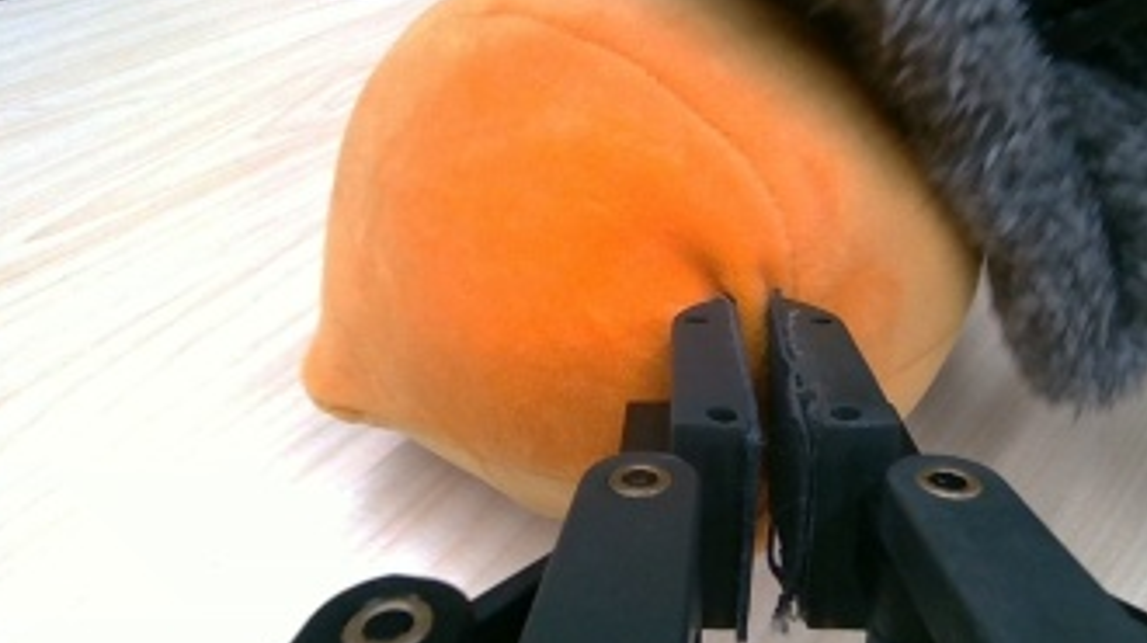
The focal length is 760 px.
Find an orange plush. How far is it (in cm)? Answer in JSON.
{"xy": [623, 158], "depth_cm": 9.4}
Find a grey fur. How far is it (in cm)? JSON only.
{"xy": [1124, 165], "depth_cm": 12.4}
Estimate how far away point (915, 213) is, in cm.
11.5
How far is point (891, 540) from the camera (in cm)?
6.9
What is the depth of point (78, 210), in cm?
23.5
